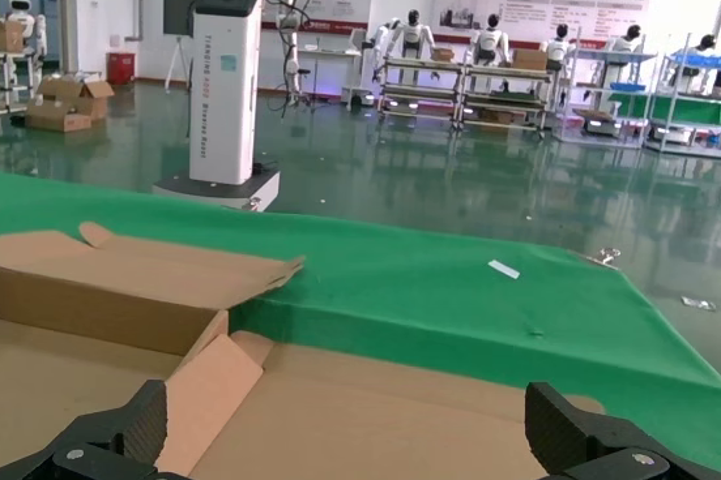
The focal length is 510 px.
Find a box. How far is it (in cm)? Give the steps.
Pixel: (527, 60)
Opposite edges: (514, 58), (546, 61)
Apparent size = √((546 − 514)² + (61 − 58)²) = 32 px
Physical size ≈ 35.3 cm
Distance from the camera = focal length × physical size / apparent size = 510 × 35.3 / 32 = 562.6 cm
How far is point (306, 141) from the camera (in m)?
4.860
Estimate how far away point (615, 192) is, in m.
3.983
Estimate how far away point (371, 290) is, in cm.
59.1
